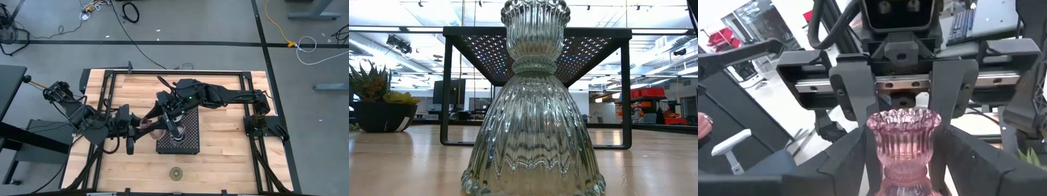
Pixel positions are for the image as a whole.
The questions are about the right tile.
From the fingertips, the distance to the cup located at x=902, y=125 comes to 1.9 cm.
